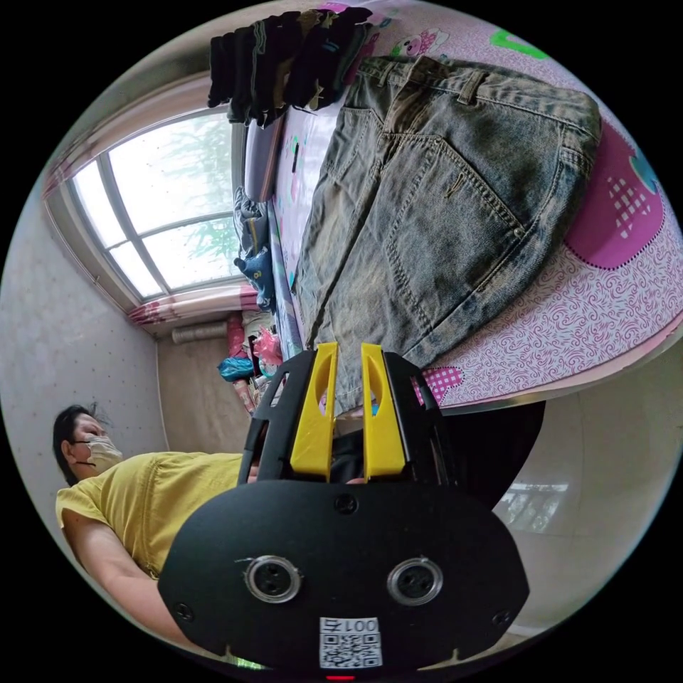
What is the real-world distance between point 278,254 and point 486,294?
123.9 cm

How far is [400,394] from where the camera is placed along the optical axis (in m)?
0.083

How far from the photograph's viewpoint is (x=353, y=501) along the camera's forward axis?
4.6 cm

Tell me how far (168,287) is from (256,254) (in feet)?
5.634

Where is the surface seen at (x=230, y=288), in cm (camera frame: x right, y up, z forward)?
(-149.2, 79.0, 234.2)

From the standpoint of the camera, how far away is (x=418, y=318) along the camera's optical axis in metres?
0.230

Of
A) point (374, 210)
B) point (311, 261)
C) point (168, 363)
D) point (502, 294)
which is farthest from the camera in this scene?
point (168, 363)

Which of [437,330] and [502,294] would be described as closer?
[502,294]

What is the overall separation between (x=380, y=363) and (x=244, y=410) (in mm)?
3243

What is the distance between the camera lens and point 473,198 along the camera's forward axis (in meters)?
0.119

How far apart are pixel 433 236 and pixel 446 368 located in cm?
14.4

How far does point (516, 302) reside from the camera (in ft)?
0.411

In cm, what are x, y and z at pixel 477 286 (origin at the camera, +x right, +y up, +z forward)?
(11.7, 5.4, 14.8)

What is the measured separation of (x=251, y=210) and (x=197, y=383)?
2722mm

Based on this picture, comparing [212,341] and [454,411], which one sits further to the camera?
[212,341]

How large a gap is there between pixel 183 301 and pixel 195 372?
3.962 ft

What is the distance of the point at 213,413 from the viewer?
2646 mm

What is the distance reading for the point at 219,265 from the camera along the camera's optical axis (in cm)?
220.1

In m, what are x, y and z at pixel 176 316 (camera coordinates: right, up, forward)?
(-2.254, 0.432, 2.125)

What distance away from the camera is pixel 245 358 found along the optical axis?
259.0 centimetres

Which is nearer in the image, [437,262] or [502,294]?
[502,294]

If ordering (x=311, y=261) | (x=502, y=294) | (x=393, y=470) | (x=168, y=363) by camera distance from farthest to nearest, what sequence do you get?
(x=168, y=363), (x=311, y=261), (x=502, y=294), (x=393, y=470)

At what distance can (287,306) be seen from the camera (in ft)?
3.429
